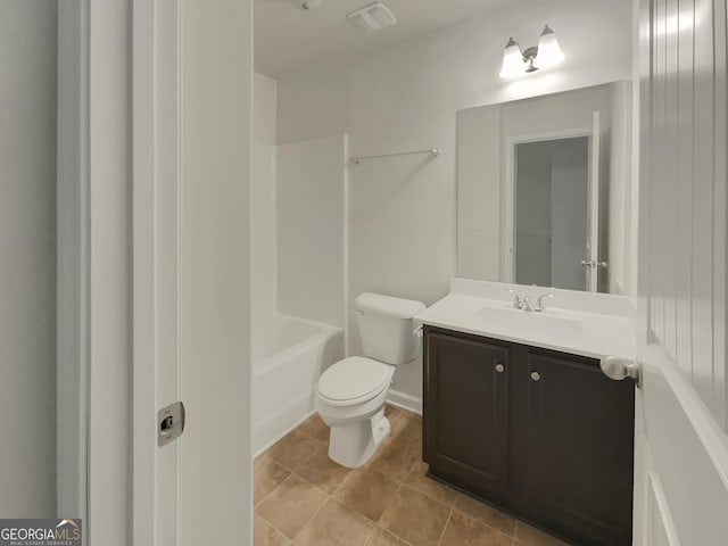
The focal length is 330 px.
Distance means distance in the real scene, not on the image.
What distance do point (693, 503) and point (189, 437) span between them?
28.4 inches

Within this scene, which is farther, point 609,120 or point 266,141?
point 266,141

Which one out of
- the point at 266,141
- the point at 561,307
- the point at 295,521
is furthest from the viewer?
the point at 266,141

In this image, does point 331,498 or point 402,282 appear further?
point 402,282

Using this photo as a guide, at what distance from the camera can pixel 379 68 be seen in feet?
7.10

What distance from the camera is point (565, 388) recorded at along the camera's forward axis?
1255 mm

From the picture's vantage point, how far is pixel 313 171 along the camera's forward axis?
2.53 metres

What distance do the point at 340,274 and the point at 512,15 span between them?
1806 millimetres

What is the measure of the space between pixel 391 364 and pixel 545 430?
92 cm

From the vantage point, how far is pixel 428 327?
1562 millimetres

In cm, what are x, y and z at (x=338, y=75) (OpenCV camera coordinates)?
(-18, -139, 234)

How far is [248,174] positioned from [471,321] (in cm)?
127

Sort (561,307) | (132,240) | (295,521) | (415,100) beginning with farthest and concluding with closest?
(415,100)
(561,307)
(295,521)
(132,240)

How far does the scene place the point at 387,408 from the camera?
228 centimetres

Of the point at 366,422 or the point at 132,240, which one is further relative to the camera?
the point at 366,422

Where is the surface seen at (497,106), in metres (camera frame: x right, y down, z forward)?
(0.72, -0.90, 1.79)

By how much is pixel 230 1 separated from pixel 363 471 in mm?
1893

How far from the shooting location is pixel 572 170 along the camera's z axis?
5.38 ft

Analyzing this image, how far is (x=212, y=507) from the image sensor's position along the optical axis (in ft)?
1.96

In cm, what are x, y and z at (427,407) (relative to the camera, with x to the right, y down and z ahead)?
(31, 66, 161)

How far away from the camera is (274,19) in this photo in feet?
6.22

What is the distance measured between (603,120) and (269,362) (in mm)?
2171

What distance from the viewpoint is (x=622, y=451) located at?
116 cm
